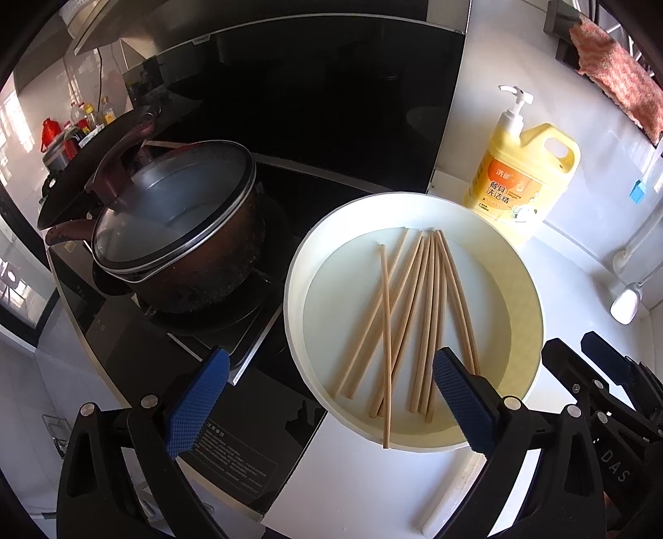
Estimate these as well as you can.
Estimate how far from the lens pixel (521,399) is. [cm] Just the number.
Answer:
17
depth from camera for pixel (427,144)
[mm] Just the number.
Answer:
307
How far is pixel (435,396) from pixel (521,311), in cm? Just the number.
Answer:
15
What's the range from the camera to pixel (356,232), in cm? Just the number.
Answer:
32
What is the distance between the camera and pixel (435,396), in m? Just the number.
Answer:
0.22
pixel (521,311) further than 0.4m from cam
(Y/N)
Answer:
N.
